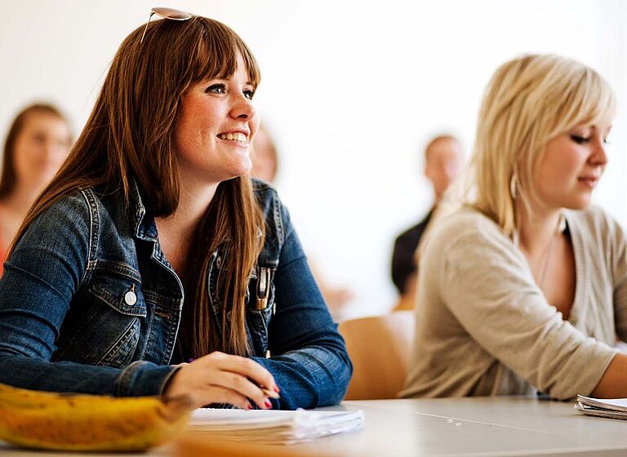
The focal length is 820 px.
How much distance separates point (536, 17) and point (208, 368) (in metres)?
4.43

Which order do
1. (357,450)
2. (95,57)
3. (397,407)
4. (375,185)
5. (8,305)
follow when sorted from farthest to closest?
(375,185), (95,57), (397,407), (8,305), (357,450)

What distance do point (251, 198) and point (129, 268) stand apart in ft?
1.17

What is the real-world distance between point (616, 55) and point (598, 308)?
11.0 feet

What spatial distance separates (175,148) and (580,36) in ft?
13.4

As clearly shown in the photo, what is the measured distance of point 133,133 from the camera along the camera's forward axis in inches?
58.2

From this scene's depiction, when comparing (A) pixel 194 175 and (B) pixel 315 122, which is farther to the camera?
(B) pixel 315 122

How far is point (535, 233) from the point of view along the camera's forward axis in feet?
6.60

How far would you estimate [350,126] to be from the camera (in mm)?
4422

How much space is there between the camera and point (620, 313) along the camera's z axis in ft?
6.72

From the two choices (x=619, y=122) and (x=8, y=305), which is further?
(x=619, y=122)

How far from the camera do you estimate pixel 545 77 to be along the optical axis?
1.94 metres

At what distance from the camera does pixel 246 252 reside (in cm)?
157

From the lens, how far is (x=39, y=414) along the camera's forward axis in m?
0.82

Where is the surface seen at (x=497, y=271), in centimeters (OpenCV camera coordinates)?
(40, 9, 178)

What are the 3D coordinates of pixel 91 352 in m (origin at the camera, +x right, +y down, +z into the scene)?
(-0.37, 0.20, 1.35)

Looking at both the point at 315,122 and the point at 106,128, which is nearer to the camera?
the point at 106,128

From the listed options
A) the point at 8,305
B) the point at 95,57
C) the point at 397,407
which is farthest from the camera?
the point at 95,57

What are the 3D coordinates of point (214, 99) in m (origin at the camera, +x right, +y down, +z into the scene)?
(-0.18, -0.24, 1.50)

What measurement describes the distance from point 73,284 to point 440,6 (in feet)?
12.6

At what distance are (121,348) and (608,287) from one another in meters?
1.24

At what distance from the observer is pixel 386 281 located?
4375 mm

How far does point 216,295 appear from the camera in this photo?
1.53m
